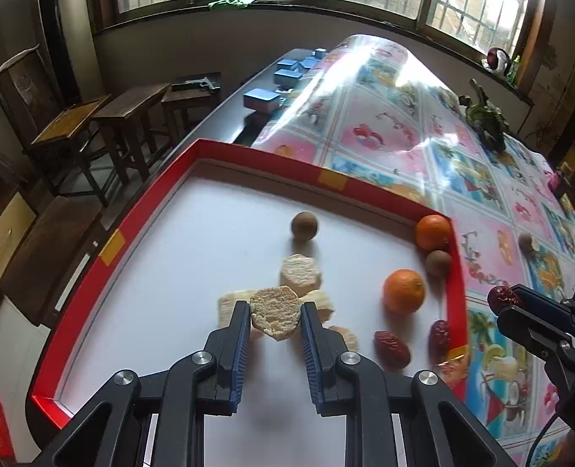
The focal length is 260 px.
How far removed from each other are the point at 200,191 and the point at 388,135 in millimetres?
263

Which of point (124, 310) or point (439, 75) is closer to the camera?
point (124, 310)

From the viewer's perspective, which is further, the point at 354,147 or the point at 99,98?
the point at 99,98

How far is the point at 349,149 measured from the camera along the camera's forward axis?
0.296 m

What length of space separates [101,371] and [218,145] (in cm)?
21.4

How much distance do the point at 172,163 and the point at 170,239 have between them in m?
0.067

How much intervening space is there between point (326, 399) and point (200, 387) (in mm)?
38

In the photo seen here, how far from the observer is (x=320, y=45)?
103.7 cm

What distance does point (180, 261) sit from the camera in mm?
177

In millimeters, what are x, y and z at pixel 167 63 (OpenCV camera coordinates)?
(-693, -1032, 1174)

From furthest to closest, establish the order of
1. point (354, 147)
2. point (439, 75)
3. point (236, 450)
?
1. point (439, 75)
2. point (354, 147)
3. point (236, 450)

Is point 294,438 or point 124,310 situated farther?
point 124,310

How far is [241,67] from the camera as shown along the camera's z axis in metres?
1.190

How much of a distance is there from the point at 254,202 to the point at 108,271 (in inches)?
5.23

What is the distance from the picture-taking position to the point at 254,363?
142 mm

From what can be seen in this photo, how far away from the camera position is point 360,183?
22.3cm

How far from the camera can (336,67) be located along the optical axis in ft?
1.193

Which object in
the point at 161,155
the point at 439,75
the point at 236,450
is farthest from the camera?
the point at 161,155

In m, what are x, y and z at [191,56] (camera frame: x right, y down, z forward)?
(-0.522, -1.019, 1.146)

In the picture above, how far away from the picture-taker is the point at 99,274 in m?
0.141

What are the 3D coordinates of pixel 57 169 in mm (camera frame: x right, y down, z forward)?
(-1415, -433, 1099)

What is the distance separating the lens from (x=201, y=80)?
102.0 cm

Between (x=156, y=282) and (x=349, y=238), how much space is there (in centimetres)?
15.5
